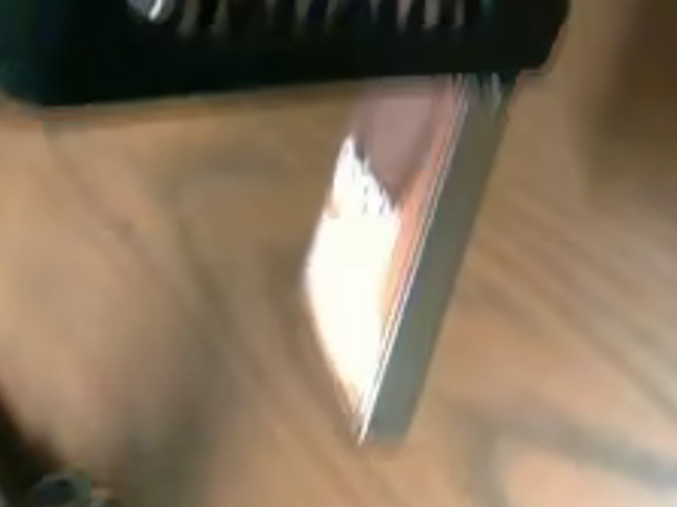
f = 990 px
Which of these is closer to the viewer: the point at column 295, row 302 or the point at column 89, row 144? point at column 295, row 302
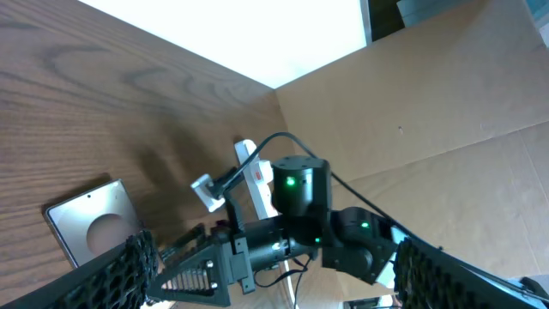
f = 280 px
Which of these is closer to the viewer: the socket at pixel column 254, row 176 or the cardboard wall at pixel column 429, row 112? socket
